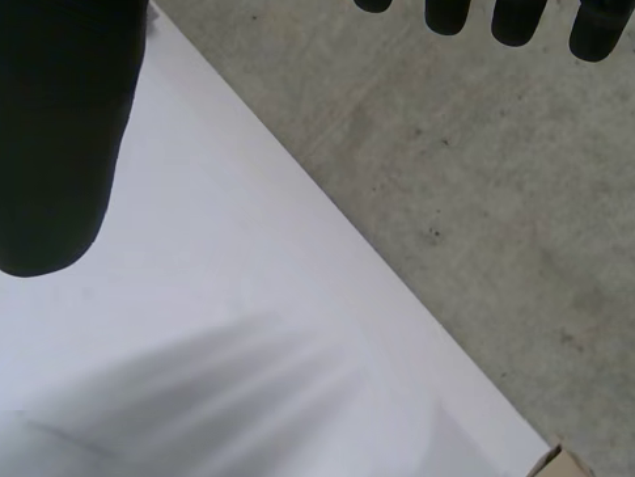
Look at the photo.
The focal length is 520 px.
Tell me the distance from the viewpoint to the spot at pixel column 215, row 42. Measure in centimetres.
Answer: 80.1cm or so.
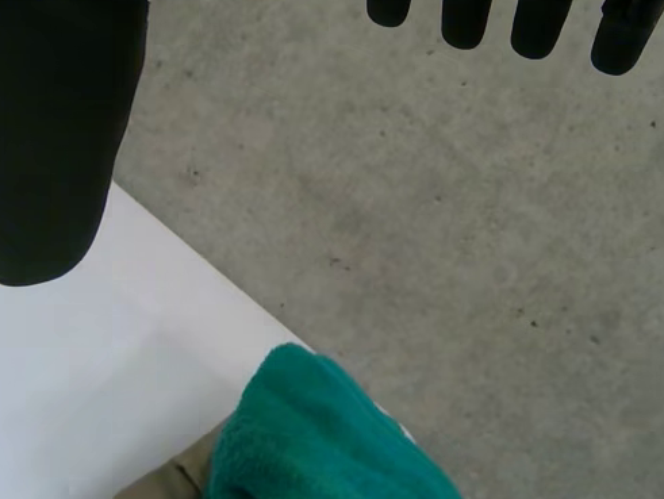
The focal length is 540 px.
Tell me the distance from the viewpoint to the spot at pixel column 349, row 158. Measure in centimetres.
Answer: 62.7cm or so.
